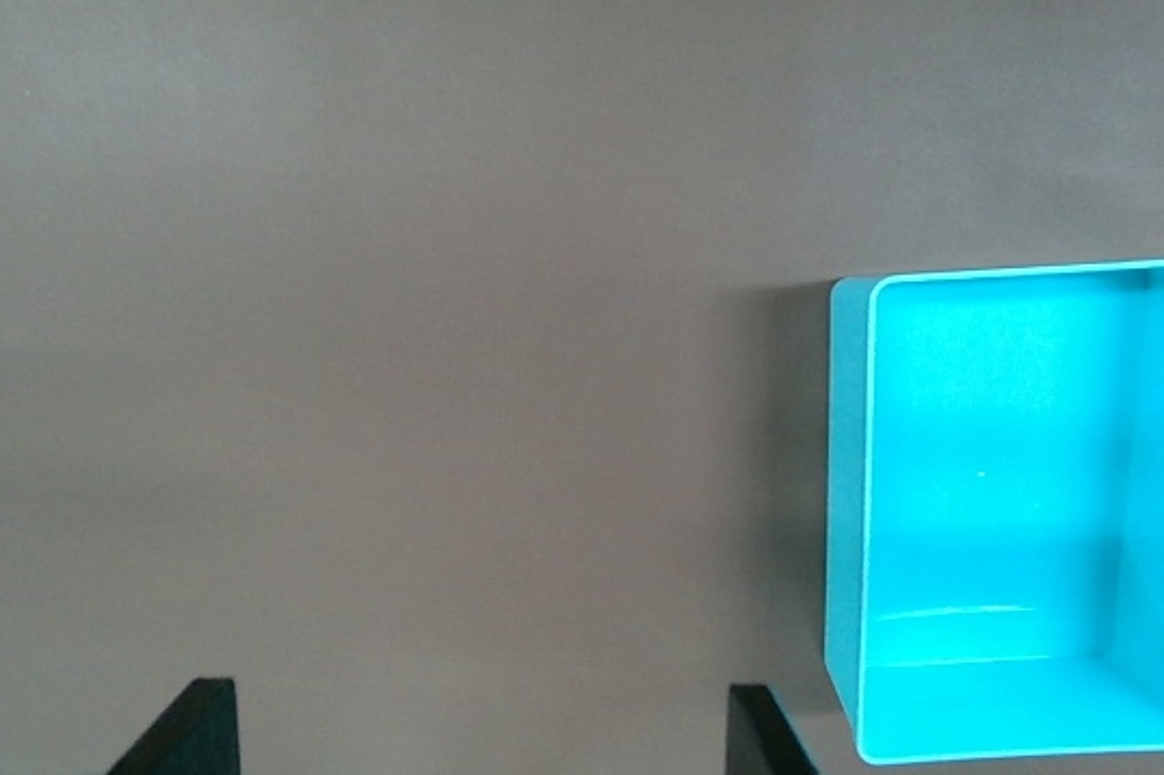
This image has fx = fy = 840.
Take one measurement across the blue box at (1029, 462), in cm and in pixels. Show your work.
Physical size ≈ 32.6 cm
Edge pixels: (1029, 269), (1029, 754)
Size in the image = 754 - 269 = 485 px
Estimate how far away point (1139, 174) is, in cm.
56.0
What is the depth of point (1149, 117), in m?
0.552
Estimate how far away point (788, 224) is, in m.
0.569
